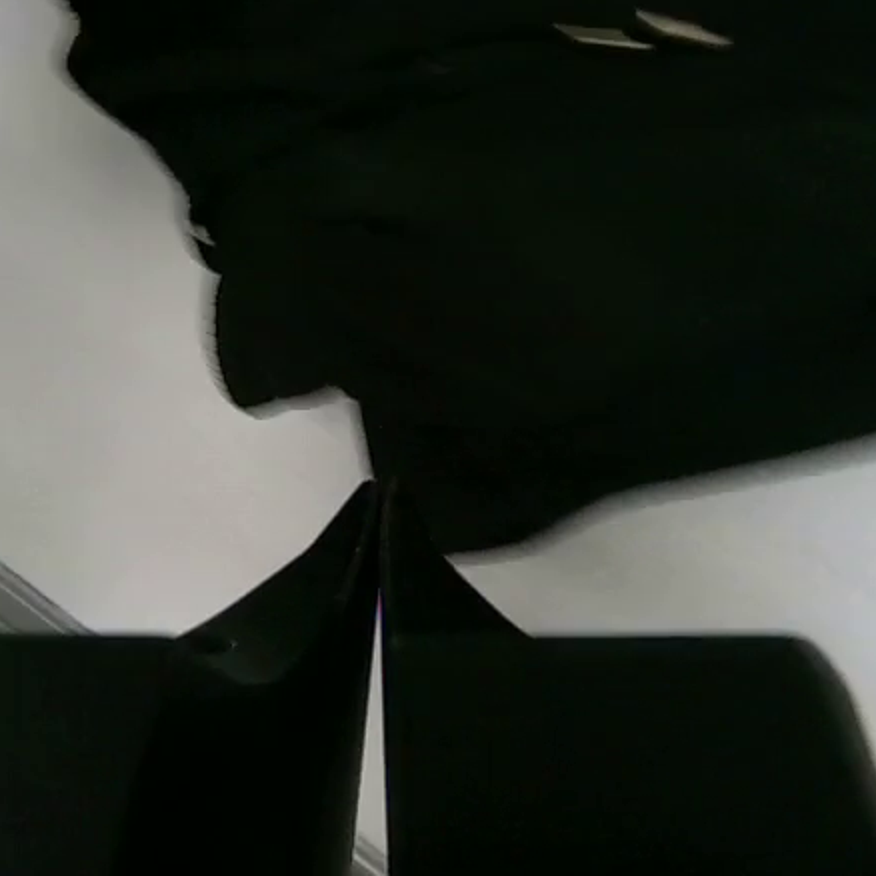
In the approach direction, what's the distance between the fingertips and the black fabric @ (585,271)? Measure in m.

0.102

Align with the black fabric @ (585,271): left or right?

right

